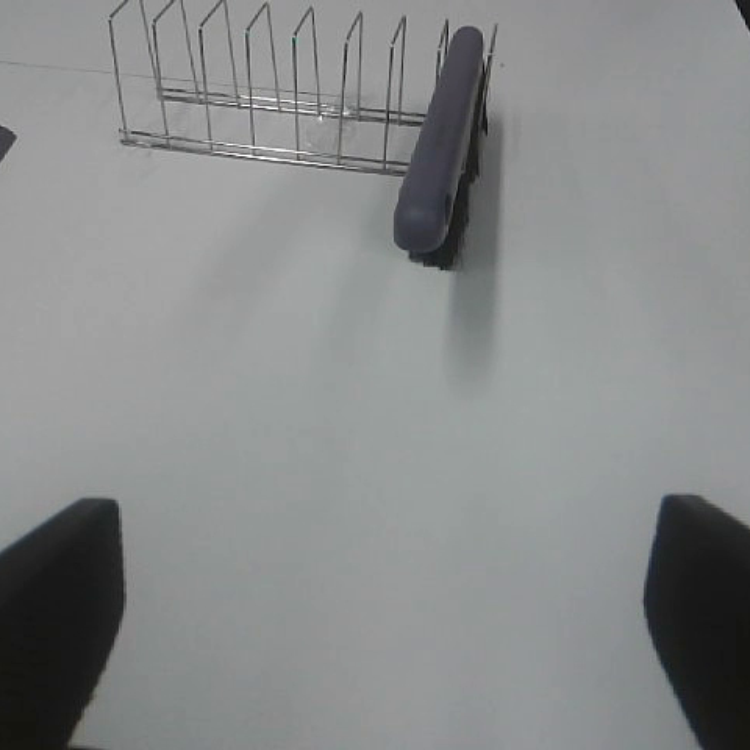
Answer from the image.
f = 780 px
> How far forward must the end effector still travel before its fingertips come level with the brush @ [441, 141]?
36.1 cm.
> how much do i slide the jaws over and up or down so they're lined up on the brush @ [441, 141]
Right: 3.9 cm / up: 2.3 cm.
